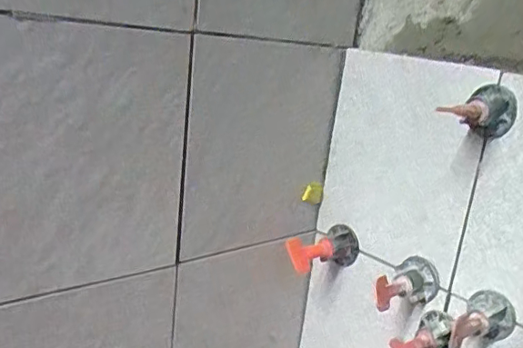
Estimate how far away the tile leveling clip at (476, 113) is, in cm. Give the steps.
Endpoints: (435, 110), (517, 110)
Physical span ≈ 4.9 cm
Span in pixels = 517 − 435 = 82 px
Focal length ≈ 550 px
Distance = focal length × physical span / span in pixels = 550 × 4.9 / 82 = 32.9 cm
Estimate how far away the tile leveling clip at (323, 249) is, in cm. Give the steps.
Endpoints: (290, 260), (358, 240)
Physical span ≈ 5.4 cm
Span in pixels = √((358 − 290)² + (260 − 240)²) = 71 px
Distance = focal length × physical span / span in pixels = 550 × 5.4 / 71 = 41.8 cm
